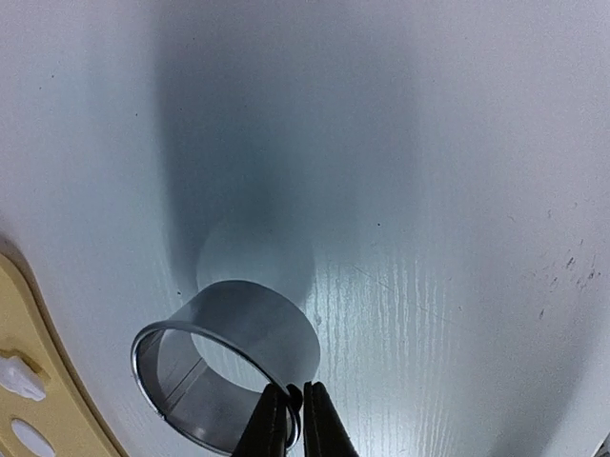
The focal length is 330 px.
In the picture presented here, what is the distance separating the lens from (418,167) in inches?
5.04

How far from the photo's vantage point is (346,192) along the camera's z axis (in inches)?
5.20

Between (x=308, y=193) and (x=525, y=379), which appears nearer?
(x=308, y=193)

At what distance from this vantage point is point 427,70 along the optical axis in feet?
0.383

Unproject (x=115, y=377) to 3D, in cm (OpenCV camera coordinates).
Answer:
(-11.1, 9.0, 16.5)

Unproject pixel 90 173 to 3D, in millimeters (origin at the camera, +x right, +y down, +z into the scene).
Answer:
(-98, -26, 132)

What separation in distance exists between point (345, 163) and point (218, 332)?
80 mm

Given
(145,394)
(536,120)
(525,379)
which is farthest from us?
(525,379)

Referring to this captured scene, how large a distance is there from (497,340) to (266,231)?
13.8 centimetres

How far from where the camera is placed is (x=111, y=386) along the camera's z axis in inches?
6.59

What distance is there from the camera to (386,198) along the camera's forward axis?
0.132m

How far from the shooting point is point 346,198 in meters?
0.133

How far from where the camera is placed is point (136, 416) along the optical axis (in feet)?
0.572

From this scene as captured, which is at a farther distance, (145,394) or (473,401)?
(473,401)

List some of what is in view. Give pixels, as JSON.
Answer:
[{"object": "metal ring cutter", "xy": [258, 328]}]

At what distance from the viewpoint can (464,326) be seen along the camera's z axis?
0.489 ft

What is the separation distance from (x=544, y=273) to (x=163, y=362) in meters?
0.186

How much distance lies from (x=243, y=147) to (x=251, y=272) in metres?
0.054
